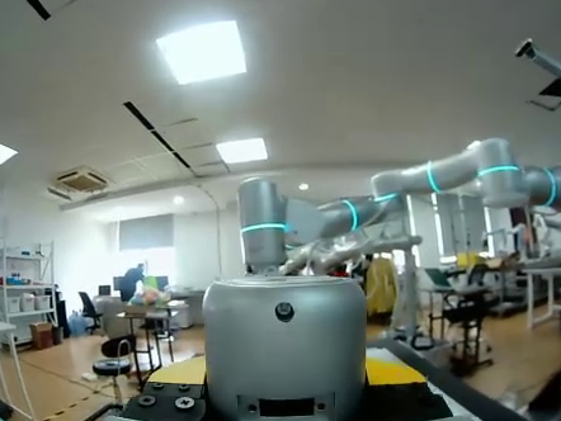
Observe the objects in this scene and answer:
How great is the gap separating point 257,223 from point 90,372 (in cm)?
306.0

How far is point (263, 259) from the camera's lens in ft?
1.801

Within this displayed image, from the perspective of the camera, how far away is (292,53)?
1.888 m

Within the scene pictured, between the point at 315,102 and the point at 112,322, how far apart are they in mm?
4406

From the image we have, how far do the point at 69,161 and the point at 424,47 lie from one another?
4170 mm

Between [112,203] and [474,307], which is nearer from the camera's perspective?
[474,307]

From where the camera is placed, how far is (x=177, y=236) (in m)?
5.124

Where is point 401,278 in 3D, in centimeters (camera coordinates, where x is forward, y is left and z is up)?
(223.2, -111.3, -60.4)

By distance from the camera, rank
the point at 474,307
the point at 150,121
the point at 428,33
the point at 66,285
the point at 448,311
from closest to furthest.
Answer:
the point at 428,33 → the point at 474,307 → the point at 448,311 → the point at 150,121 → the point at 66,285

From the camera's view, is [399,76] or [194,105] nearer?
[399,76]

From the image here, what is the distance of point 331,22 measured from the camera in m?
1.549

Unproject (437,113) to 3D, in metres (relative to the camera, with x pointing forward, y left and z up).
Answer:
(2.637, -1.807, 1.204)

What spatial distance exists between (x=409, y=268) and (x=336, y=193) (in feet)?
10.574

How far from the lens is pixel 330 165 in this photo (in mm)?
4163

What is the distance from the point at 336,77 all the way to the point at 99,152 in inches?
113.36

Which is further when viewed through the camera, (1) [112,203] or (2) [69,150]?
(1) [112,203]

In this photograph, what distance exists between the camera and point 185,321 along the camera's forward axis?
502.7 centimetres

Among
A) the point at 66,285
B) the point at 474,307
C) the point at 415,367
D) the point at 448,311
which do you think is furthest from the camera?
the point at 66,285

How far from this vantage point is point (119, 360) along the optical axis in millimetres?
1413

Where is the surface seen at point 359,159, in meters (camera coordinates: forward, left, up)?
(3.989, -1.211, 0.815)

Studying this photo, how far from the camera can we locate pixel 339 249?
67.25 inches

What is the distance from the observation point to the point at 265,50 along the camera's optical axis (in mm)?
1826

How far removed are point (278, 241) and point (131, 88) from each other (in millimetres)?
2227
